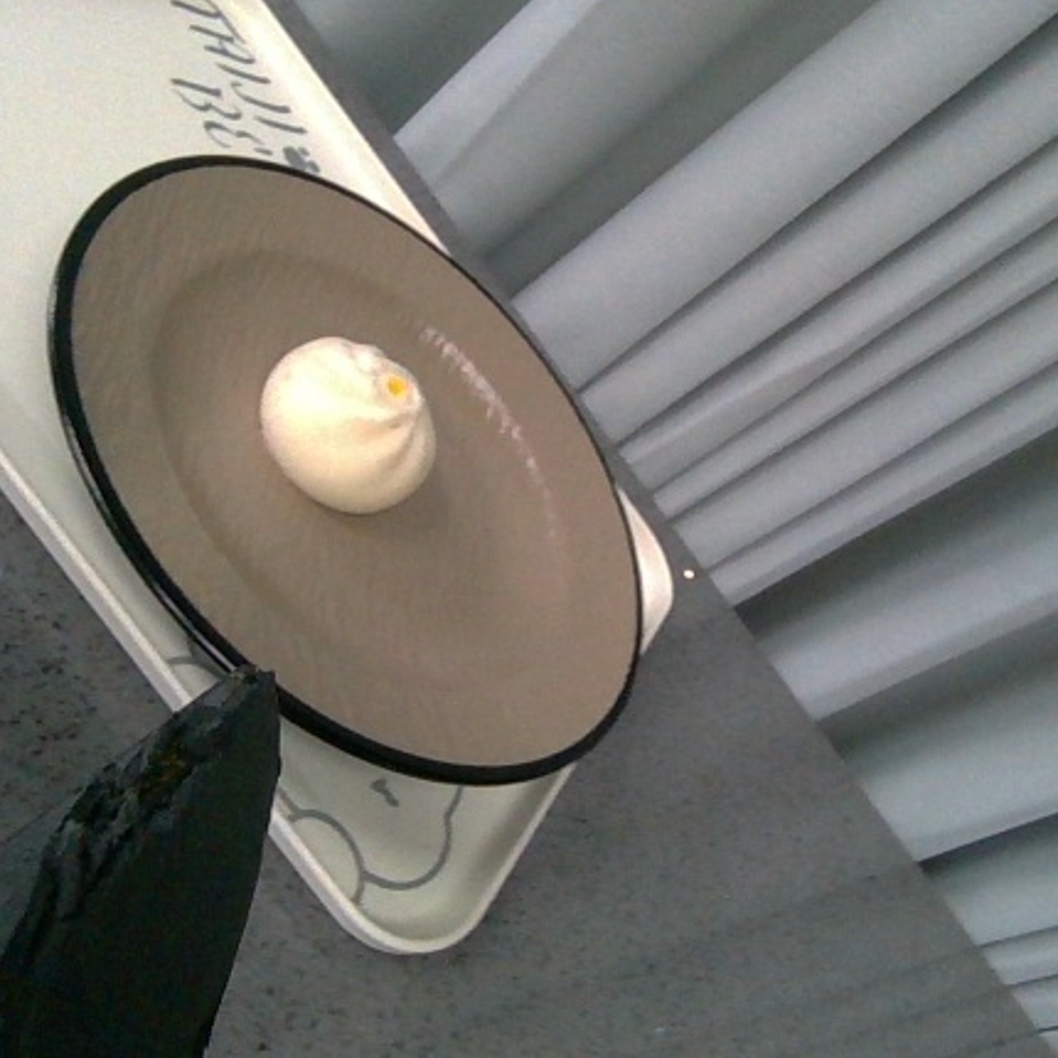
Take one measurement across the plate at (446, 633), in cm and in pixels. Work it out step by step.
Physical size ≈ 21.3 cm
Edge pixels: (106, 195), (589, 747)
Size in the image = sqrt((589 - 106)^2 + (747 - 195)^2) = 733 px
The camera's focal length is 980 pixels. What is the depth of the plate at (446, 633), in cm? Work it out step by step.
Depth = focal length * physical size / size in the image = 980 * 21.3 / 733 = 28.5 cm
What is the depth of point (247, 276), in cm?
31.8
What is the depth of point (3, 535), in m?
0.25
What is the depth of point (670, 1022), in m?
0.35
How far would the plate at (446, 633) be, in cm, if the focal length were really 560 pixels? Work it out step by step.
Depth = focal length * physical size / size in the image = 560 * 21.3 / 733 = 16.3 cm
